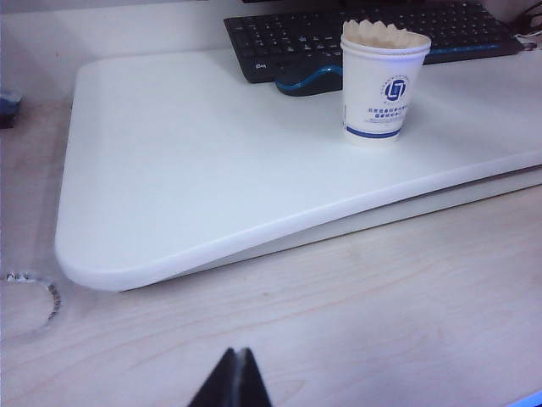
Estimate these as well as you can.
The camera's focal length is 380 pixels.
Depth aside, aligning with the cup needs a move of 8.7 cm right and 2.0 cm up.
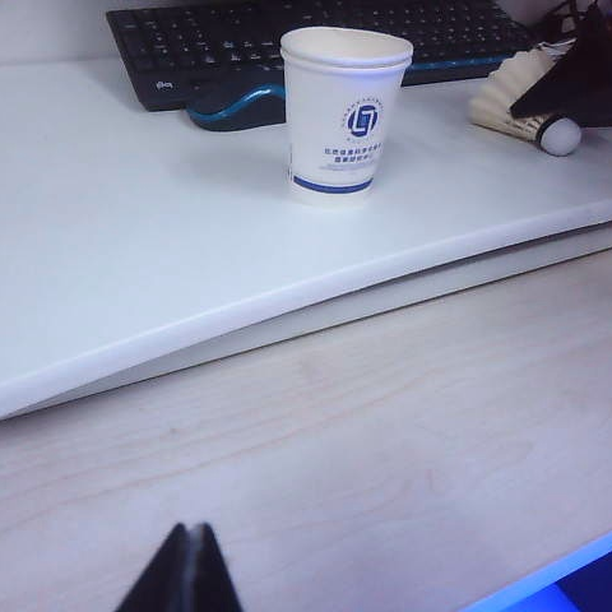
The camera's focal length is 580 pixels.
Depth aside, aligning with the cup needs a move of 5.4 cm right and 4.0 cm up.
